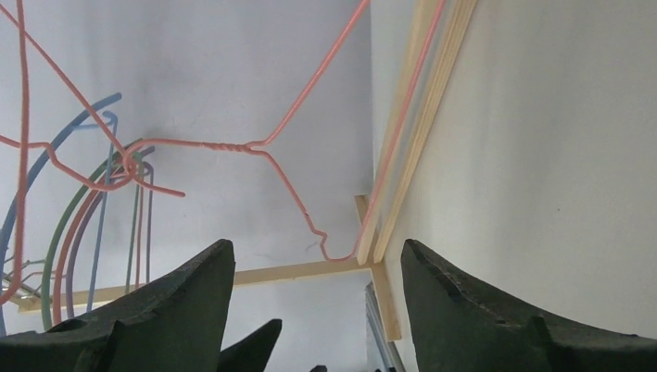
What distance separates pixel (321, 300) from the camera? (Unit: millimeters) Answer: 895 millimeters
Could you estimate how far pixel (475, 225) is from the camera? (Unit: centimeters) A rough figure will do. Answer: 34 centimeters
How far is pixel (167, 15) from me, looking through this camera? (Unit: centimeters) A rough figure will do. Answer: 62 centimeters
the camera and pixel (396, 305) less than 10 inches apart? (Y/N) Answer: N
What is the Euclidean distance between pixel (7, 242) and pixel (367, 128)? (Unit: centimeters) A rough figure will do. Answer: 68 centimeters
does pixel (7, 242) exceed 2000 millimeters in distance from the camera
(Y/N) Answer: N
